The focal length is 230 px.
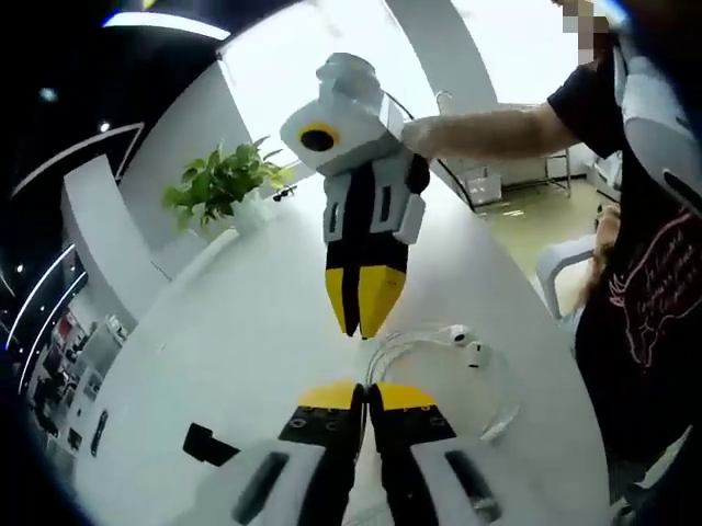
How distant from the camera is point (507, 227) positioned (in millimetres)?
1461

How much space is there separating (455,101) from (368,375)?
88.37 inches

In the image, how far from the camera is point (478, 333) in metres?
0.141

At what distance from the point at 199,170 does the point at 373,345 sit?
0.867 metres

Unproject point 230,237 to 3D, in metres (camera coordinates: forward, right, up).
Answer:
(0.855, -0.550, 0.169)

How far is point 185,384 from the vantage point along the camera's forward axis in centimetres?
20.6

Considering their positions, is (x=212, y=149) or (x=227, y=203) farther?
(x=212, y=149)

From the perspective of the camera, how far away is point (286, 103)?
1623mm

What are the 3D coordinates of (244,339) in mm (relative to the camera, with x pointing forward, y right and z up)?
(239, -137, -72)

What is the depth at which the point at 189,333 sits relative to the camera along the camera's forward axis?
0.310 meters

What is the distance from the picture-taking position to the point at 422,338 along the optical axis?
0.159 meters

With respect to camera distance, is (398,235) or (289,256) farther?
(289,256)

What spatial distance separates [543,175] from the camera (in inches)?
69.35

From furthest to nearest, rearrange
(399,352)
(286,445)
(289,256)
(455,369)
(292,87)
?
(292,87), (289,256), (399,352), (455,369), (286,445)

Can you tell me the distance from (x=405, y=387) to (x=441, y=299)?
0.325 ft

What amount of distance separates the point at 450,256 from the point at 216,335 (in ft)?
1.018

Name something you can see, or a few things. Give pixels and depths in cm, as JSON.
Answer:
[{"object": "wired earphones", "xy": [474, 354], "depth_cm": 13.0}, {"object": "potted plant", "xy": [225, 186], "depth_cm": 59.6}]

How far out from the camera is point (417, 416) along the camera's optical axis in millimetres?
74
